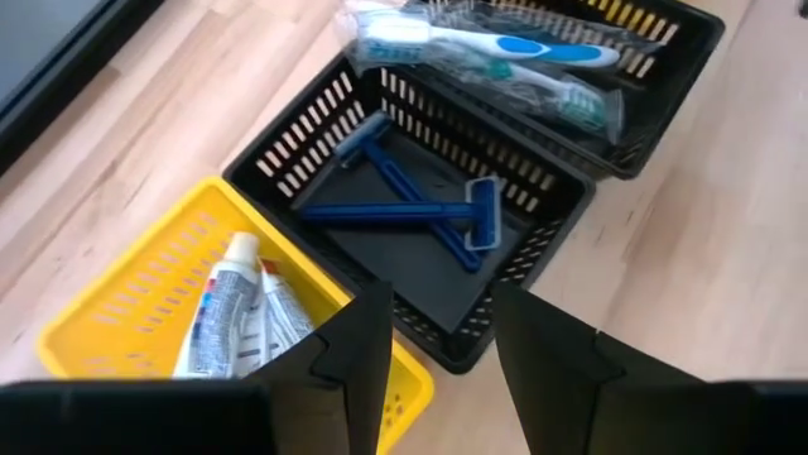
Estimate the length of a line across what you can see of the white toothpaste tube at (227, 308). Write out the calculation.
Physical size ≈ 2.5 cm
Edge pixels: (199, 301), (246, 314)
Apparent size = √((246 − 199)² + (314 − 301)²) = 49 px
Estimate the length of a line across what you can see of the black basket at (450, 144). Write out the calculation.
Physical size ≈ 15.3 cm
Edge pixels: (288, 106), (531, 283)
Apparent size = √((531 − 288)² + (283 − 106)²) = 301 px
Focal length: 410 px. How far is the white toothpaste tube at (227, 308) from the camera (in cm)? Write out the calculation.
Distance = focal length × physical size / apparent size = 410 × 2.5 / 49 = 20.9 cm
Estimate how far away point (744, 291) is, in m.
0.226
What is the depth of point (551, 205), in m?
0.219
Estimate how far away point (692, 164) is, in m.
0.251
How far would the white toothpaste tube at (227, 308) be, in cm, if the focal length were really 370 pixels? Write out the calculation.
Distance = focal length × physical size / apparent size = 370 × 2.5 / 49 = 18.9 cm
